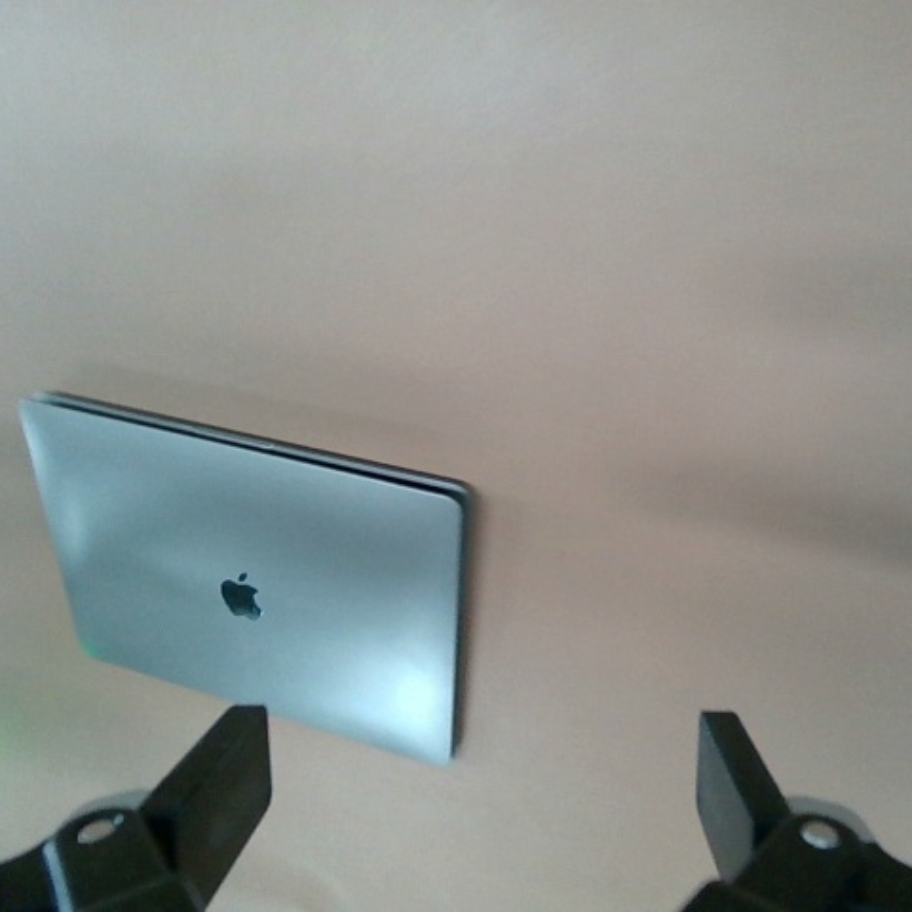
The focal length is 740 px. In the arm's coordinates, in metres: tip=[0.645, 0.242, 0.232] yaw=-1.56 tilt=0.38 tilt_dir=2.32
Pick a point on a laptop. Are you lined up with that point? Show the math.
Laptop: pixel (244, 569)
Where the gripper would land: (642, 415)
Offset right in the picture ≈ -0.251 m
Offset up in the picture ≈ -0.121 m
Picture right, in the arm's axes = (cos(yaw), sin(yaw)) = (cos(-1.56), sin(-1.56)) = (0.011, -1.000)
Picture up, in the arm's axes = (-sin(yaw), cos(yaw)) = (1.000, 0.011)
Move = offset right × picture right + offset up × picture up = -0.251 × (0.011, -1.000) + (-0.121) × (1.000, 0.011) = (-0.124, 0.250) m
Target = tip + move = (0.645, 0.242) + (-0.124, 0.250) = (0.521, 0.492) m
Length of the move = √((-0.124)² + 0.250²) = 0.279 m
Lined up (within 0.02 m)? 0.279 ≥ 0.02, so no
